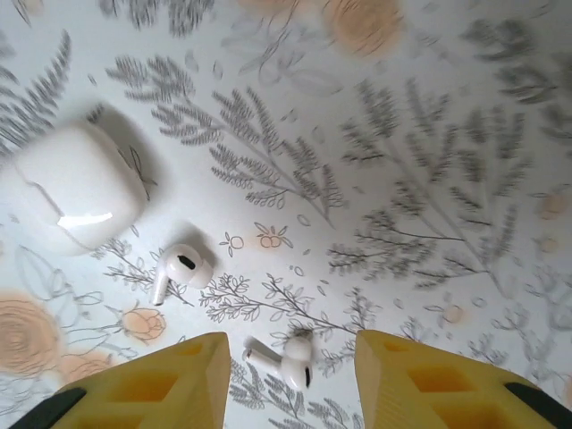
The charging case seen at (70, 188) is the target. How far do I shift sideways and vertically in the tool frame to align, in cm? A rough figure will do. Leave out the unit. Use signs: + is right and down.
[-8, -3]
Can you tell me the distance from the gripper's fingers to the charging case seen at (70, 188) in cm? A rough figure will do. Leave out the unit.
10
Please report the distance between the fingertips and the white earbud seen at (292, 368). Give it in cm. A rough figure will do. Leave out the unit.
8
